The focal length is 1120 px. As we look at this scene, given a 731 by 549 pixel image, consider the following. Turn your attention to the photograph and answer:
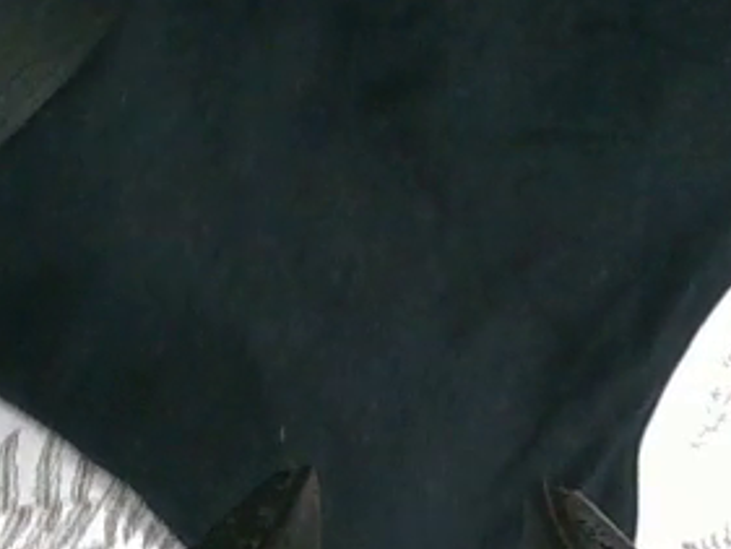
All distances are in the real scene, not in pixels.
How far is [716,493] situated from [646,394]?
7.7 cm

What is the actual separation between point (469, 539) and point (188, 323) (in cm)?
7.9

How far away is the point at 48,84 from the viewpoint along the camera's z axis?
0.540 ft

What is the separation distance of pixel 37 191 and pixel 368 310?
0.06 m

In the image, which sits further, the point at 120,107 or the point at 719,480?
the point at 719,480

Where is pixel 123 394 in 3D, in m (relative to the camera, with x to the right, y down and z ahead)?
(-0.039, 0.020, 0.184)

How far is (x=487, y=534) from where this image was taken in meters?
0.23

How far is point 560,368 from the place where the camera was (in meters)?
0.23

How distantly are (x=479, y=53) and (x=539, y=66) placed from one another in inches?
0.56

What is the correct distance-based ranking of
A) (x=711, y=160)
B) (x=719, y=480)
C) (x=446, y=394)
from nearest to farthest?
(x=446, y=394) < (x=711, y=160) < (x=719, y=480)

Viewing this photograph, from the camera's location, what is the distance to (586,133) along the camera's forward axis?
22.1 centimetres

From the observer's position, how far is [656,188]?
23.2 centimetres

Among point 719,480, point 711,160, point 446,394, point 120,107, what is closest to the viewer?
point 120,107

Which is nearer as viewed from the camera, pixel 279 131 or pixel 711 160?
pixel 279 131

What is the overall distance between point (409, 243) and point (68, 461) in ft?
0.23

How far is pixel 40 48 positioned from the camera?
0.16m

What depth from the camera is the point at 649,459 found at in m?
0.28

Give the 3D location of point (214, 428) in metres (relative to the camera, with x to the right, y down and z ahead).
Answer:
(-0.026, 0.027, 0.194)

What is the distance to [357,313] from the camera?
204mm

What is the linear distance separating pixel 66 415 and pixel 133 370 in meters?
0.01

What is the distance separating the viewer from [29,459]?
7.51 inches

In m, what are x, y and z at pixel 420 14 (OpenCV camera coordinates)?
(0.010, -0.044, 0.196)

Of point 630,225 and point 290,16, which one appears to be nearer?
point 290,16
